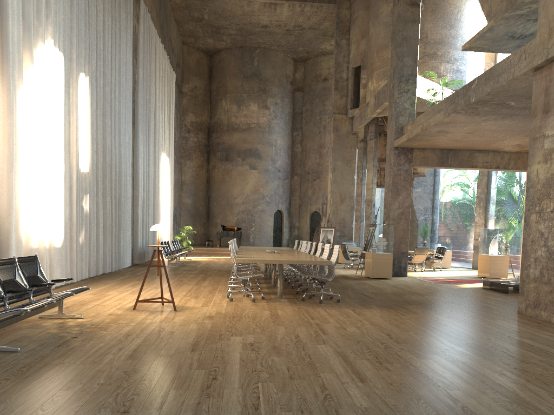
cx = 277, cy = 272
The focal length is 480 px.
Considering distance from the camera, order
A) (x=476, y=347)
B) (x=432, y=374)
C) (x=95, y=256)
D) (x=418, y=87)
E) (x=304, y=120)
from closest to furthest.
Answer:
(x=432, y=374) → (x=476, y=347) → (x=95, y=256) → (x=418, y=87) → (x=304, y=120)

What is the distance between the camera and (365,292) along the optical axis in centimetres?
1020

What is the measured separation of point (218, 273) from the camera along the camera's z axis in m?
13.7

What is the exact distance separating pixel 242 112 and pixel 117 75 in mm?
14691

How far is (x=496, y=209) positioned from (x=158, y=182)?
23.8 metres

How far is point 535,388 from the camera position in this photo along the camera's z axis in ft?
12.6

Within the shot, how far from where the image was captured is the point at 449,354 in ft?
16.1

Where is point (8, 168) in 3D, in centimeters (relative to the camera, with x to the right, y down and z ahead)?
(-394, -152, 699)

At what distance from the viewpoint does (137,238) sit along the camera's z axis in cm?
1565

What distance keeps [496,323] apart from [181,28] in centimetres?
2341

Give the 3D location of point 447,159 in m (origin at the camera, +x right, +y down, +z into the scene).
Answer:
(5.08, -3.36, 14.19)

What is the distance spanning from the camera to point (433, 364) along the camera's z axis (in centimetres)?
449

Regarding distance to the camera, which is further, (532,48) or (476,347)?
(532,48)

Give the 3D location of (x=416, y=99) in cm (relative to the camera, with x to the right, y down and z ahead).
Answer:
(496, -611, 1688)

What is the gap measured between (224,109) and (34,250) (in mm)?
21250

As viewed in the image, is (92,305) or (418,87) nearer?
(92,305)

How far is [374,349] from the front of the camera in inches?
197

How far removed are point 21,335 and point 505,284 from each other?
9698 millimetres

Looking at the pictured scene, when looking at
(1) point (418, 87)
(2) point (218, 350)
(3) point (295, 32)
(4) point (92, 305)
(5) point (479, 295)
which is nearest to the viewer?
(2) point (218, 350)

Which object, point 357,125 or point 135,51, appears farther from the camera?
point 357,125

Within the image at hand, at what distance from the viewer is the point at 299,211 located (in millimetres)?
29370

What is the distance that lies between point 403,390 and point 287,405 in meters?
1.00

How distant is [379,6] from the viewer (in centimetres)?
1767
